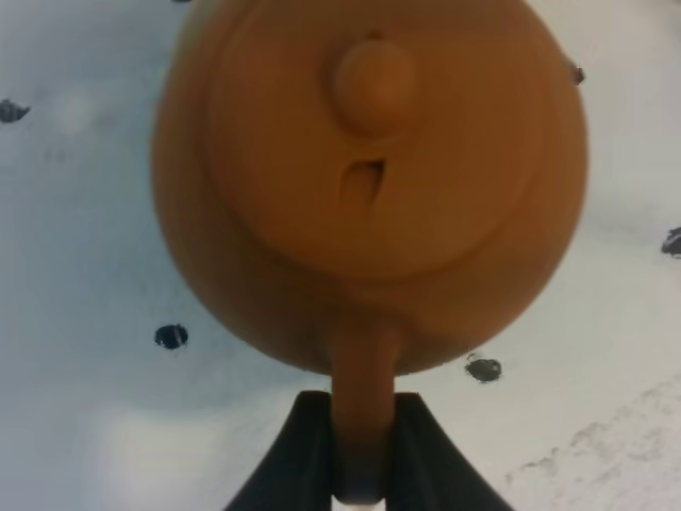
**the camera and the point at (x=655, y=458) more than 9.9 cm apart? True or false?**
true

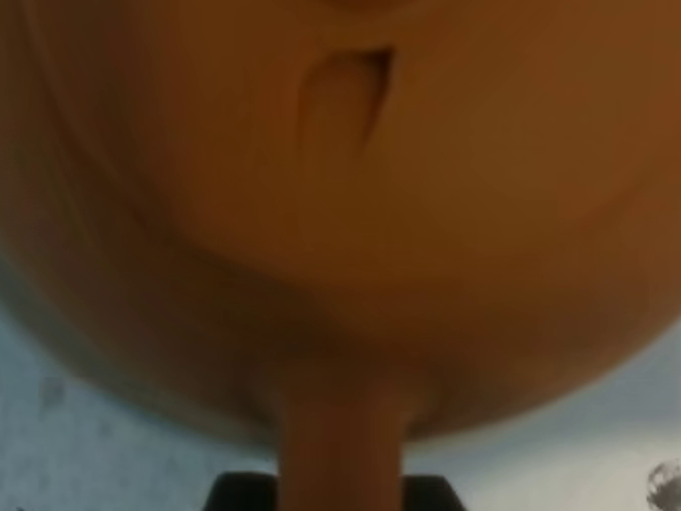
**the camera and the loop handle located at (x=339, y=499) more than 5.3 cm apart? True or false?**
true

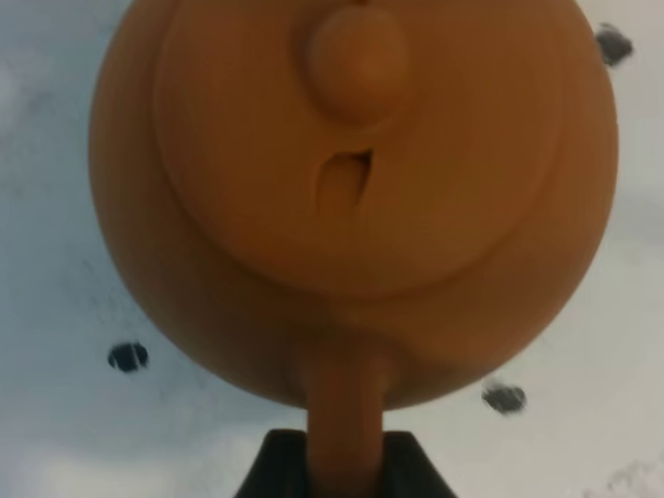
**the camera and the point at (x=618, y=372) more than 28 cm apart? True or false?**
false

